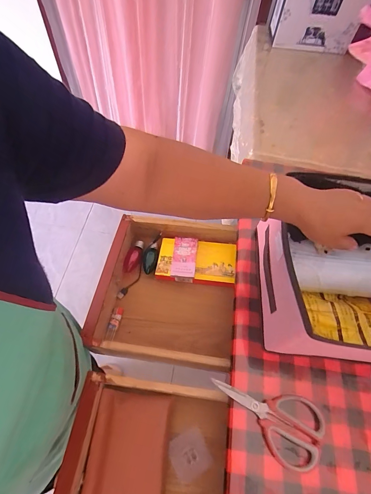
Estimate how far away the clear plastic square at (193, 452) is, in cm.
46.4
